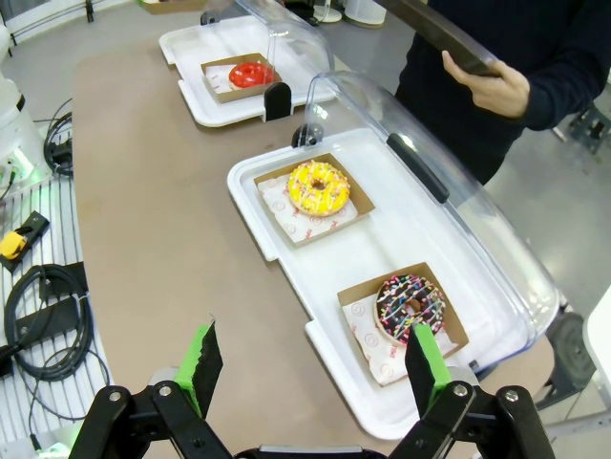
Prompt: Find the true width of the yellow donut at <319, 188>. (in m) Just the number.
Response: 0.091

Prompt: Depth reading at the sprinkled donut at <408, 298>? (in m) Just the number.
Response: 0.425

